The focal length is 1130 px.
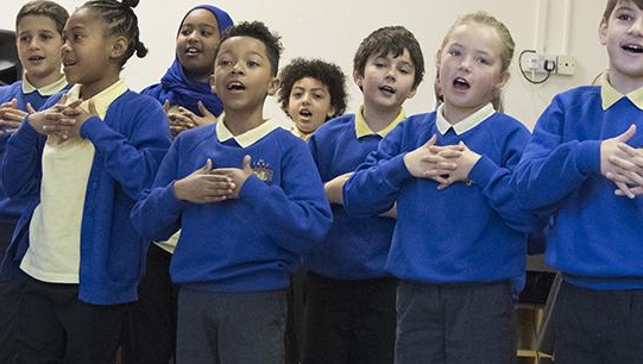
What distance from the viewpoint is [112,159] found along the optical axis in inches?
99.2

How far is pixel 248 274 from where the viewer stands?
2380 mm

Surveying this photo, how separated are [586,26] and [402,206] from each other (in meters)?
3.59

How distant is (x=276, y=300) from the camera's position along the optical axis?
2.41 meters

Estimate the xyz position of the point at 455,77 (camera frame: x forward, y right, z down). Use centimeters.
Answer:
(234, 28, -22)

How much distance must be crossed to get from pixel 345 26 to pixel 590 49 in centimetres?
124

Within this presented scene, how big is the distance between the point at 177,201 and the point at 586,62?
12.1 ft

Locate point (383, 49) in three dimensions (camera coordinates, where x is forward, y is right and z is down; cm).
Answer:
(291, 16, -34)

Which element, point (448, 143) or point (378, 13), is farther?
point (378, 13)

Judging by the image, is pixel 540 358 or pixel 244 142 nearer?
pixel 244 142

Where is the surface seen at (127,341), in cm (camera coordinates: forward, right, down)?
(286, -48, 40)

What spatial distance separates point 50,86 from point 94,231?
22.1 inches

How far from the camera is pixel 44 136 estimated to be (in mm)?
2689

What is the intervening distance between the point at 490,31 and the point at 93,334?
1074mm

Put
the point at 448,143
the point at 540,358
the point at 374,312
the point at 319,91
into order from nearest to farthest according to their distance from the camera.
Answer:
the point at 448,143
the point at 374,312
the point at 319,91
the point at 540,358

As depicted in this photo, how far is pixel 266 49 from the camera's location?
2571 millimetres

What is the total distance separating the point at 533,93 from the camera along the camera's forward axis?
5.64 m

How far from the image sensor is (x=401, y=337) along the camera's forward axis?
227 centimetres

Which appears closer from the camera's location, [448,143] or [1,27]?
[448,143]

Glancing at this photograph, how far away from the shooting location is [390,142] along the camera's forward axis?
2532 mm

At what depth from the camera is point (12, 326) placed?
9.10 ft

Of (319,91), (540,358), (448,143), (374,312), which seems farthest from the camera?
(540,358)

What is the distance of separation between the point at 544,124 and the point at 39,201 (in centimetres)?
118
